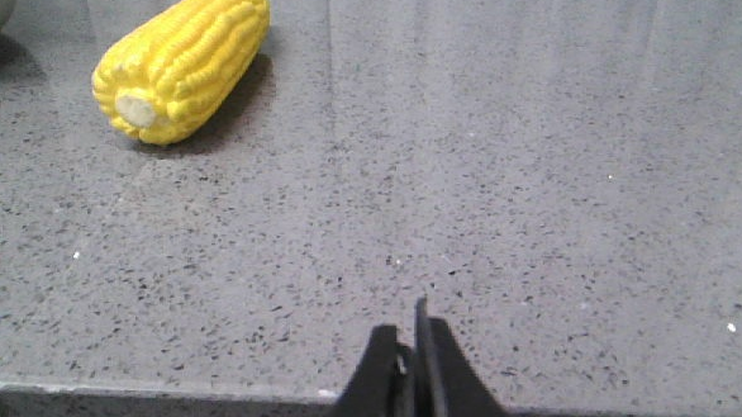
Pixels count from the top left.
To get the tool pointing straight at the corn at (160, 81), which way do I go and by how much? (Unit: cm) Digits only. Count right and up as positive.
[-10.7, 2.4]
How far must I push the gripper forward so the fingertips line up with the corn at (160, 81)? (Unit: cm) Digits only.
17.2
